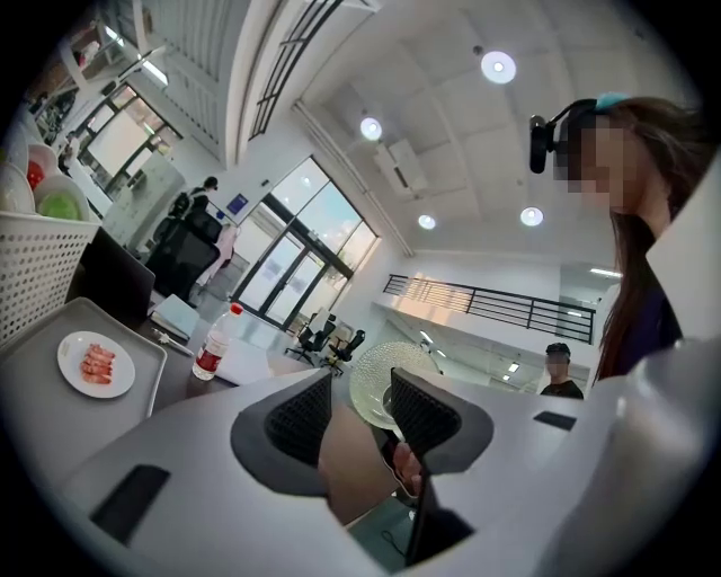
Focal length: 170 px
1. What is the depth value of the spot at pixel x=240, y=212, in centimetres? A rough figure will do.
I'd say 295 cm.
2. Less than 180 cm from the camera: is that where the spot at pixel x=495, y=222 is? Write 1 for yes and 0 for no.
0
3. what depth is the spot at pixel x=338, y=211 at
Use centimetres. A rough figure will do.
It's 470 cm away.
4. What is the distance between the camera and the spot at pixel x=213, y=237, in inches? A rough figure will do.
The spot at pixel x=213, y=237 sits about 43 in away.
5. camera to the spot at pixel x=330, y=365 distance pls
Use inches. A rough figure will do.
It's roughly 152 in from the lens.
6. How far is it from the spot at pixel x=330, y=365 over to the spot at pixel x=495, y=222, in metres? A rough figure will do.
My estimate is 5.62 m.
